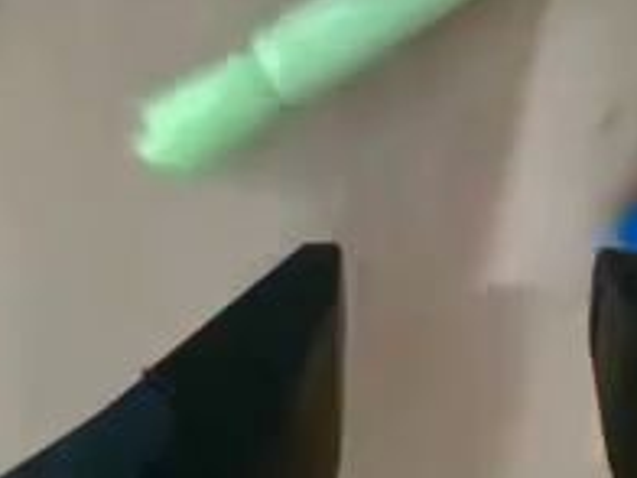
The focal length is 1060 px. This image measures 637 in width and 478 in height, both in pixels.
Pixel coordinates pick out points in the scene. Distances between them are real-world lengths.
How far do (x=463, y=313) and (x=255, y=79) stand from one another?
2.85 inches

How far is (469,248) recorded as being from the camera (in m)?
0.226

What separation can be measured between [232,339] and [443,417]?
16.7 cm

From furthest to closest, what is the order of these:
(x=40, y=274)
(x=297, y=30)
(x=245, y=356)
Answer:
(x=40, y=274) > (x=297, y=30) > (x=245, y=356)

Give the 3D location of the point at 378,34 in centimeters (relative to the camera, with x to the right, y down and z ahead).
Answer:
(1.1, -3.8, 19.2)

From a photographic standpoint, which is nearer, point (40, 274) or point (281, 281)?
point (281, 281)

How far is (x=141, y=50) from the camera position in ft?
0.679

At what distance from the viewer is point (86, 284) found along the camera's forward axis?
22.8cm

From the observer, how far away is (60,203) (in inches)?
8.66

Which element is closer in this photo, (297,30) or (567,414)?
(297,30)

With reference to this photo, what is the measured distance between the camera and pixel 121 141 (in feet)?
0.704

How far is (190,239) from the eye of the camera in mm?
224

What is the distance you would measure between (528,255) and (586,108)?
34mm

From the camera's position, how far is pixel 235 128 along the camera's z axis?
0.202m

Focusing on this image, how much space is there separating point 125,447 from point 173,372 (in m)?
0.011

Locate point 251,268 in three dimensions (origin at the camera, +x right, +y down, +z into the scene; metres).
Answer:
(-0.014, 0.006, 0.227)

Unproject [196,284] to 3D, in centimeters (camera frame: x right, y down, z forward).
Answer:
(-2.5, 0.9, 22.8)

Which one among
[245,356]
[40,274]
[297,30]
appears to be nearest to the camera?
[245,356]

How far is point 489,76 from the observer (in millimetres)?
210

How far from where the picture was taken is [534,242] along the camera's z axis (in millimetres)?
225

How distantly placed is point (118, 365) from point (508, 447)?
90mm

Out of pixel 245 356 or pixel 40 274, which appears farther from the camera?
pixel 40 274

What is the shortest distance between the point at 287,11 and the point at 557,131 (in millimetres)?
61
